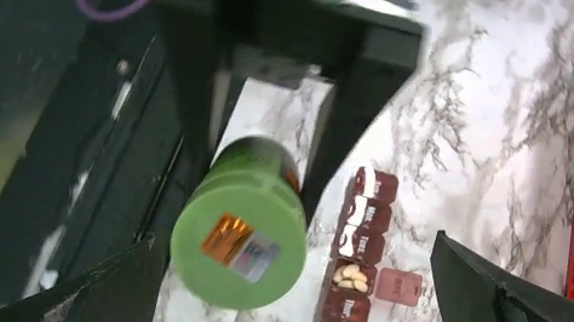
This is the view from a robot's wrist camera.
The green pill bottle @ 240,229 sits 3.0 cm from the gripper's fingertips.
